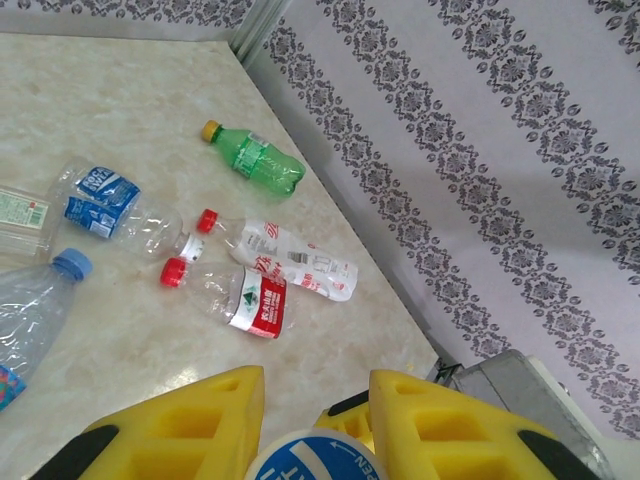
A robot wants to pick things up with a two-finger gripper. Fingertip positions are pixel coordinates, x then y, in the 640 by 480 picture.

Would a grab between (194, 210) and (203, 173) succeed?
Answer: No

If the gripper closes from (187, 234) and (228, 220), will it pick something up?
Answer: No

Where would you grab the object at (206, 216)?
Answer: [[201, 248], [207, 204]]

